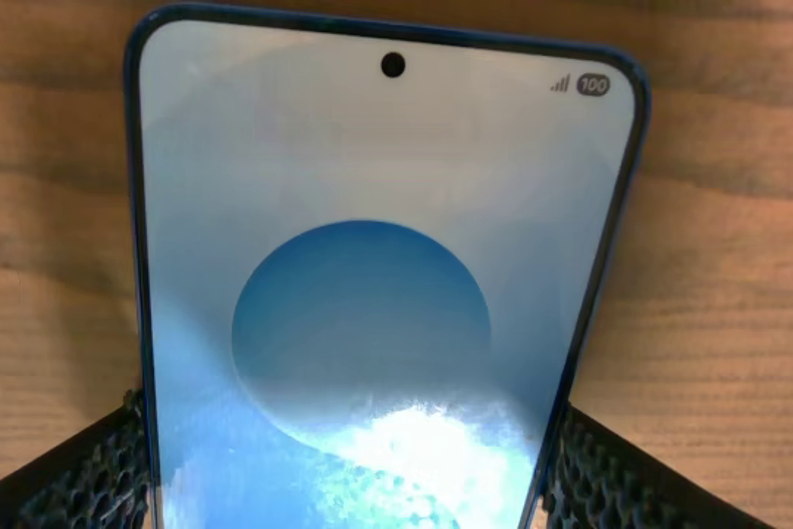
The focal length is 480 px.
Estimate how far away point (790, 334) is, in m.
0.090
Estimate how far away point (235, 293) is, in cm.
8.4
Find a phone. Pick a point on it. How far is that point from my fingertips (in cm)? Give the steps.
Where the fingertips would meet: at (345, 434), depth: about 9.5 cm
Phone: at (384, 163), depth: about 7.6 cm
Ahead = object depth - fingertip depth = 7.6 - 9.5 = -1.9 cm
Right of the fingertips: about 0.6 cm
Down from the fingertips: about -5.0 cm
Total distance = sqrt(ahead^2 + right^2 + down^2) = sqrt((-1.9)^2 + 0.6^2 + (-5.0)^2) = 5.4 cm
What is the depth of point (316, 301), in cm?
8.4
